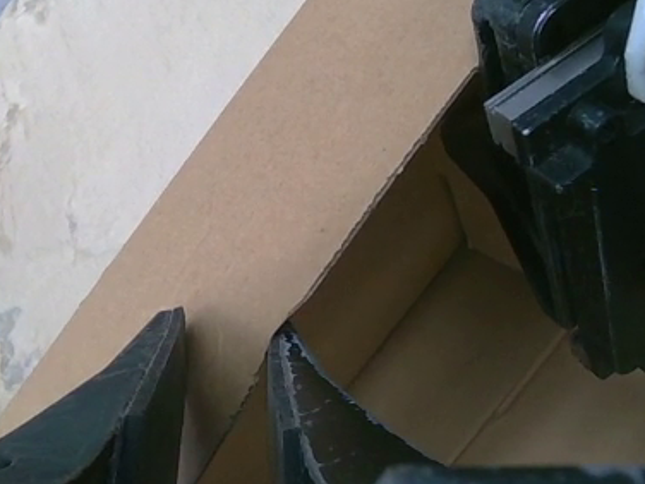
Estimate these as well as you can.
Question: camera to the spot at pixel [287, 66] distance pls
Answer: 0.153 meters.

Question: Give me the range from the camera to the spot at pixel [78, 138].
Answer: 0.452 meters.

Question: Along the viewing direction, how far away is the spot at pixel [494, 340]?
Answer: 0.296 meters.

